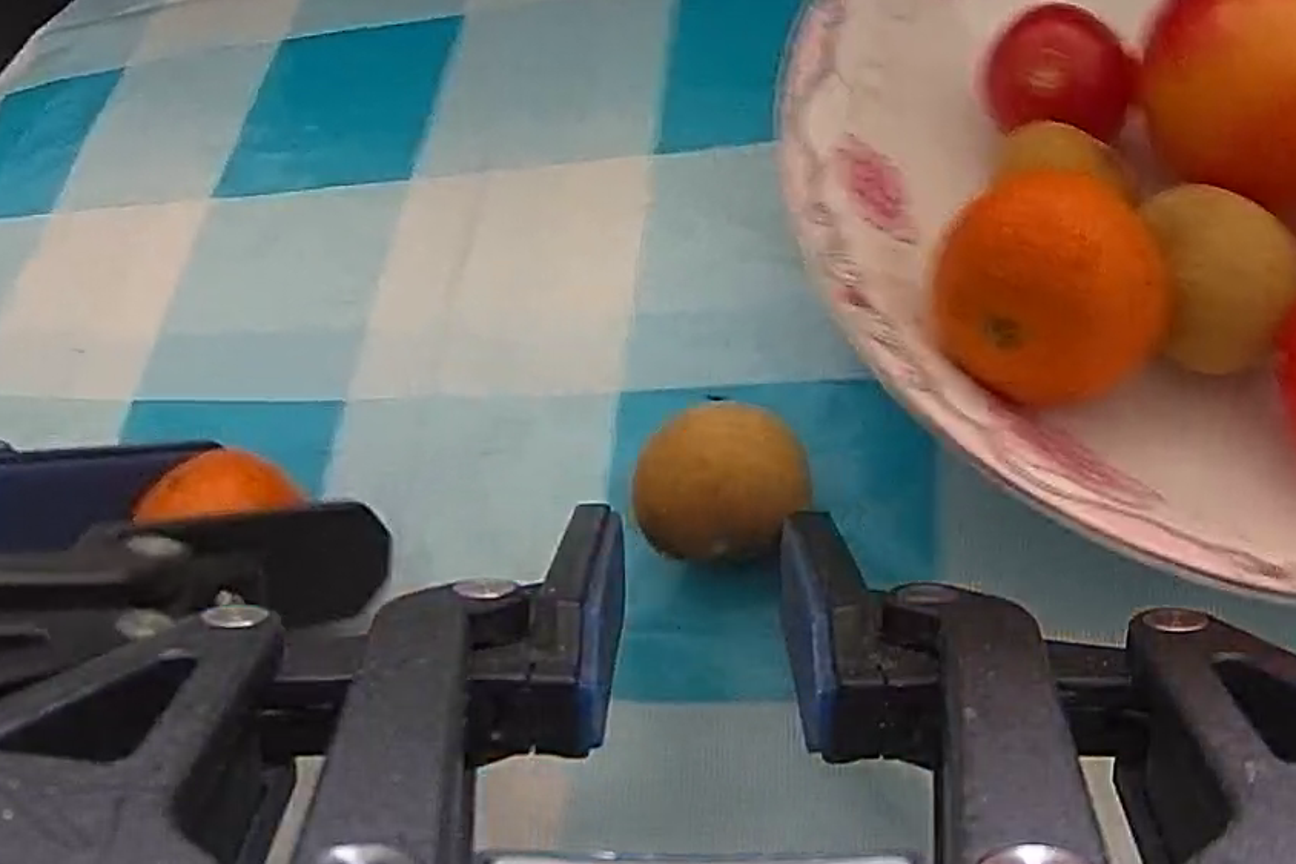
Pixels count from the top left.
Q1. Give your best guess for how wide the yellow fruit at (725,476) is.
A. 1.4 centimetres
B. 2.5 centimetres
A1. B.

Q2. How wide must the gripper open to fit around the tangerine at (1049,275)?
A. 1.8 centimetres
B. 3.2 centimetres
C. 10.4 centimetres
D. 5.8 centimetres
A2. B.

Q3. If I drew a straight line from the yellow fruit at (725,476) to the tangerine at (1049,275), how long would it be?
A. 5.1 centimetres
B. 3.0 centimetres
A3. A.

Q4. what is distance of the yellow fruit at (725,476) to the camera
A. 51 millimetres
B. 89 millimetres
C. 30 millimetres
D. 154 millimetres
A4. D.

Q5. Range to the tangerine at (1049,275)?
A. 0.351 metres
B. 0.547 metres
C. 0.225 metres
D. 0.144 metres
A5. D.

